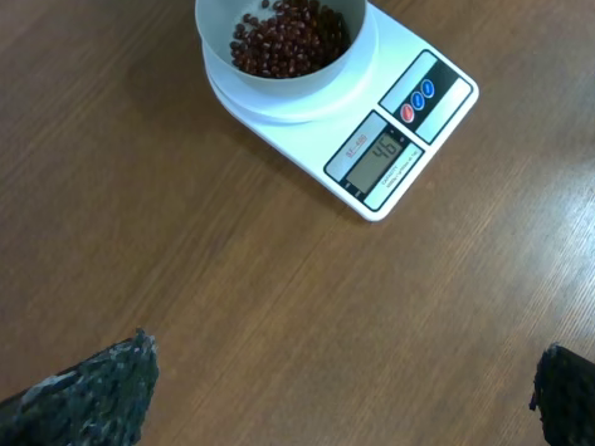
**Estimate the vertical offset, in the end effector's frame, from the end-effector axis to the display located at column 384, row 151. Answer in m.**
Move 0.024 m down.

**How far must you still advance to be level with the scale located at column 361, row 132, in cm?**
Approximately 26.0 cm.

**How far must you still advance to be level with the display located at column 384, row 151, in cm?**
Approximately 25.4 cm.

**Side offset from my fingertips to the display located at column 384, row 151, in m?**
My estimate is 0.026 m to the right.

